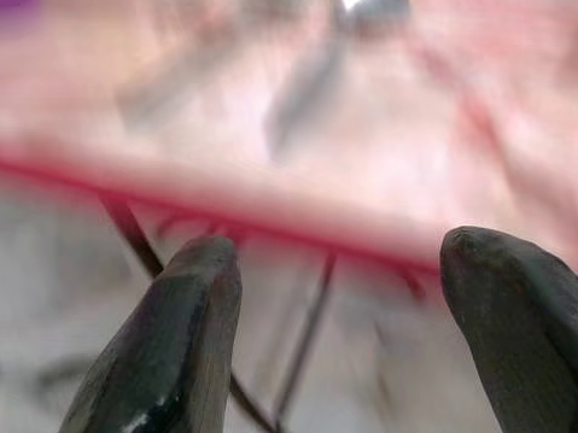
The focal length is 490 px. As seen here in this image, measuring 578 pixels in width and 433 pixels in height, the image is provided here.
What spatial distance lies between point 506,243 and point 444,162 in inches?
4.30

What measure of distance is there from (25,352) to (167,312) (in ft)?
3.357

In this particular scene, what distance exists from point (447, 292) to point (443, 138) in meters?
0.110

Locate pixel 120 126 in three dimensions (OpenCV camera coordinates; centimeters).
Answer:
(-5.8, -3.1, 16.9)

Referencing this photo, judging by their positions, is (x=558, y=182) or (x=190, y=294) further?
(x=558, y=182)

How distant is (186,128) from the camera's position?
17.2 cm

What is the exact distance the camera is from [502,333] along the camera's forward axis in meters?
0.078

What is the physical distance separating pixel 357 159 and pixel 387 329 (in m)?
0.879

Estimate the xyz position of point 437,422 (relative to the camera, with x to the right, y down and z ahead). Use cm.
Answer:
(25.9, 36.1, 85.9)

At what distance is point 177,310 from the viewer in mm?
67

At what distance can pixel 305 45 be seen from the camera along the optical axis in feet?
0.754

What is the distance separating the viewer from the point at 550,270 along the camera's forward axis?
7.4cm

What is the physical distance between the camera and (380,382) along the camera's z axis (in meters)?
0.909

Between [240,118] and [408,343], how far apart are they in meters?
0.888

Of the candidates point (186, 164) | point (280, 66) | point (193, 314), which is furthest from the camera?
point (280, 66)

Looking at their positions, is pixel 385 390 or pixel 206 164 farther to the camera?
pixel 385 390

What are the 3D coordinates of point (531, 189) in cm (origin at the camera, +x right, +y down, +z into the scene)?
(8.2, -0.9, 16.5)

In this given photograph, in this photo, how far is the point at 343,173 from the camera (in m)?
0.174

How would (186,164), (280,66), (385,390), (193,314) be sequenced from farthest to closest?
1. (385,390)
2. (280,66)
3. (186,164)
4. (193,314)

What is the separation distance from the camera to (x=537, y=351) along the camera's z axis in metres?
0.067

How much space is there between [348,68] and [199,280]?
6.57 inches

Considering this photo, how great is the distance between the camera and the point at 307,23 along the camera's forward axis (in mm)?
247

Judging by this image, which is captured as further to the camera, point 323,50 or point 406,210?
point 323,50
